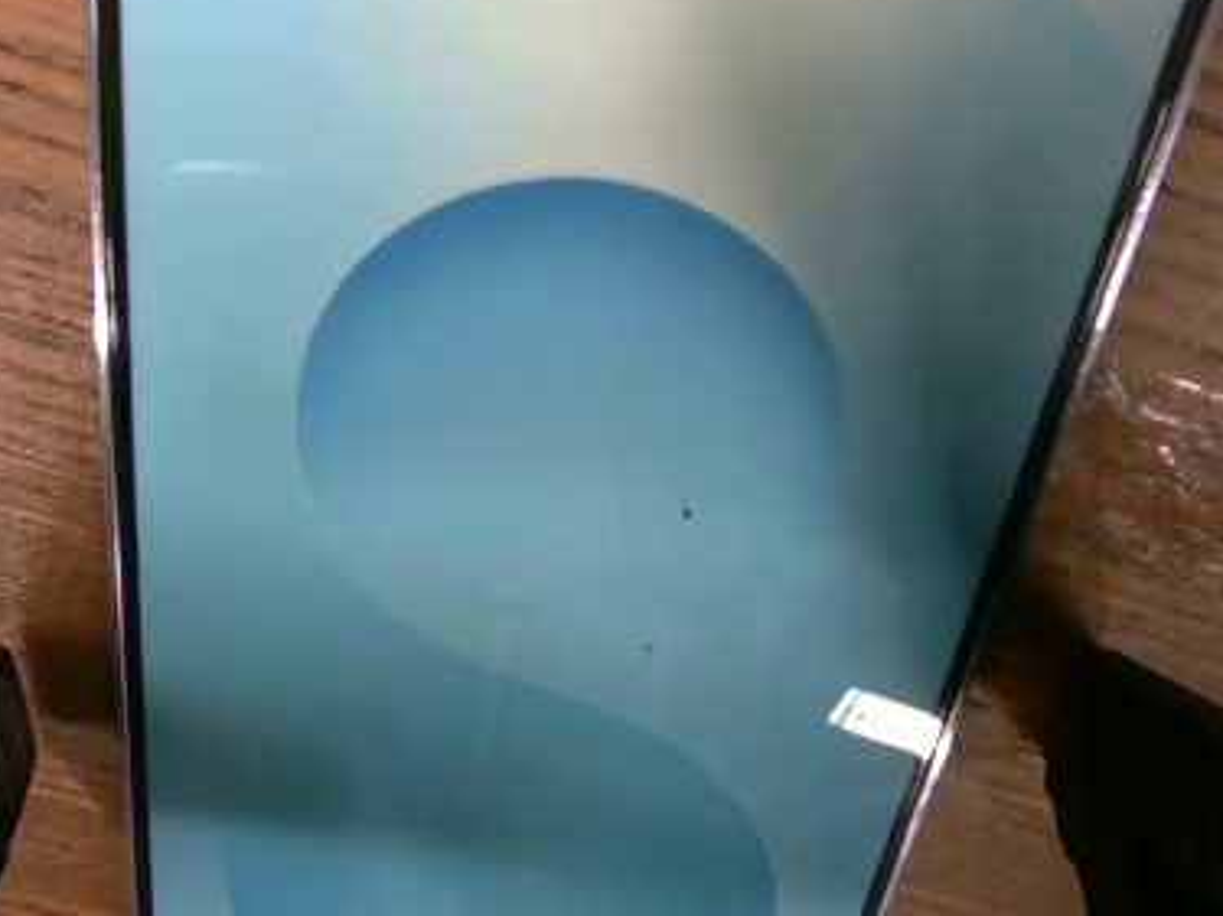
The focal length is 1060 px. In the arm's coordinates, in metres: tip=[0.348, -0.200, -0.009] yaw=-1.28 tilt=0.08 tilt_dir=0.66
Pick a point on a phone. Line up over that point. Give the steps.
Phone: at (647, 63)
Going straight down, the gripper lands at: (539, 699)
Offset right in the picture ≈ 0.007 m
Offset up in the picture ≈ 0.056 m
Picture right, in the arm's axes = (cos(yaw), sin(yaw)) = (cos(-1.28), sin(-1.28)) = (0.287, -0.958)
Picture up, in the arm's axes = (-sin(yaw), cos(yaw)) = (0.958, 0.287)
Move = offset right · picture right + offset up · picture up = 0.007 · (0.287, -0.958) + 0.056 · (0.958, 0.287) = (0.056, 0.009) m
New position = tip + move = (0.348, -0.200) + (0.056, 0.009) = (0.404, -0.191) m
Length of the move = √(0.056² + 0.009²) = 0.057 m
Already lined up (within 0.02 m)? 0.057 ≥ 0.02, so no
